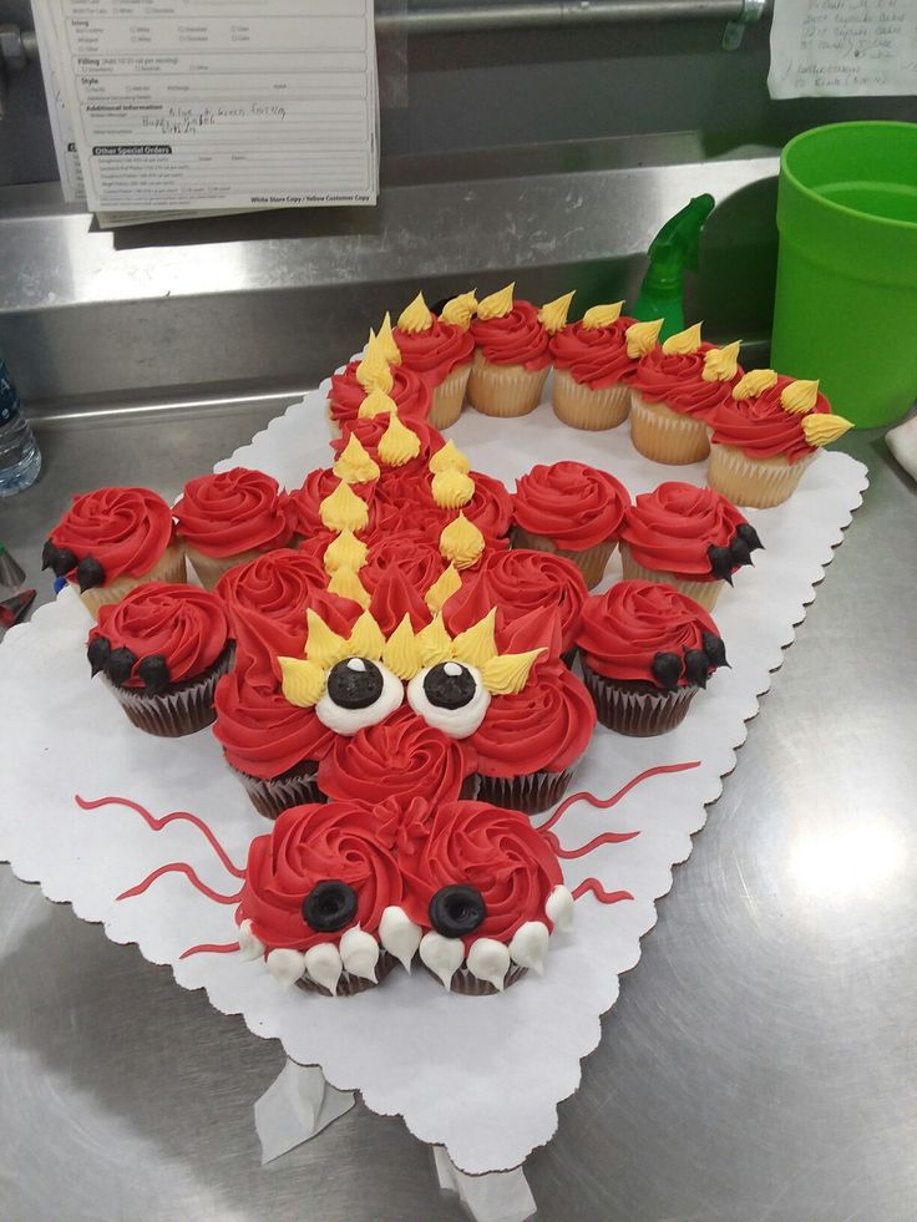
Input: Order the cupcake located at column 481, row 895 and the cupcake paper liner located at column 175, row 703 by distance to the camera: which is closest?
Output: the cupcake
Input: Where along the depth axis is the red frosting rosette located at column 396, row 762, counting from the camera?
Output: 62.7 centimetres
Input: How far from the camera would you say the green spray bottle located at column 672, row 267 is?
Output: 93.1 centimetres
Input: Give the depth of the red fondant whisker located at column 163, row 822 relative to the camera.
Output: 67.7 centimetres
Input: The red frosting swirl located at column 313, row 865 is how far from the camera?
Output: 59.0 centimetres
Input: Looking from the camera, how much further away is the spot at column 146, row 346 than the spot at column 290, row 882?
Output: 36.4 centimetres
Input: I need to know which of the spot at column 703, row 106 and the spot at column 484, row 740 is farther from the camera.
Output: the spot at column 703, row 106
